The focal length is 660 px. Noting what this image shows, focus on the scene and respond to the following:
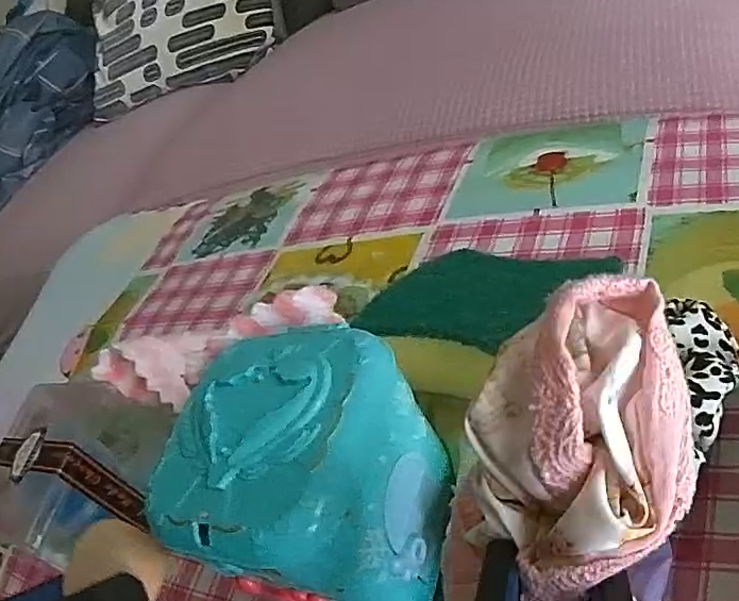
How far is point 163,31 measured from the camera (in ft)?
3.29

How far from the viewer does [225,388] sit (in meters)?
0.21

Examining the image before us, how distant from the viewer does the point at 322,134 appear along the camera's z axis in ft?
1.91

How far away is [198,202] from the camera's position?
0.60m

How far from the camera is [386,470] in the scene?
0.617ft

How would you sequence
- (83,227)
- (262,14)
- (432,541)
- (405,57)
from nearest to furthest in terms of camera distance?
(432,541) < (405,57) < (83,227) < (262,14)

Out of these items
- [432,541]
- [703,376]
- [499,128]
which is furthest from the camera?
[499,128]

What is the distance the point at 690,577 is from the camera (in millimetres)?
175

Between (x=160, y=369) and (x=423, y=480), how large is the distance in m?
0.18

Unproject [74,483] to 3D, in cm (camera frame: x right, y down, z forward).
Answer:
(-14.6, 7.9, 28.4)

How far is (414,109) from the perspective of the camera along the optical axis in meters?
0.53

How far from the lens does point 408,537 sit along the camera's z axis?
19.8 centimetres

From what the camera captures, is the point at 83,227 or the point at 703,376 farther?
the point at 83,227

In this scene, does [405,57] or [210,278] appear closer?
[210,278]

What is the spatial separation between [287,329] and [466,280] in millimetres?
72

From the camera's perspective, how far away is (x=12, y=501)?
0.29 meters

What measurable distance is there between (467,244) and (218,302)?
176 millimetres

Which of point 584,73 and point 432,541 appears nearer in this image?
point 432,541

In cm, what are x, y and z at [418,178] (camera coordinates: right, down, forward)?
(3.0, -8.0, 42.7)

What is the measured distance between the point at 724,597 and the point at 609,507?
4.49 inches

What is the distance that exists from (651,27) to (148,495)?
506 mm

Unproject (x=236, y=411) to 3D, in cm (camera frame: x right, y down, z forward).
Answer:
(-4.2, 3.3, 19.8)

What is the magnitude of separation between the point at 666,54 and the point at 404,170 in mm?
220
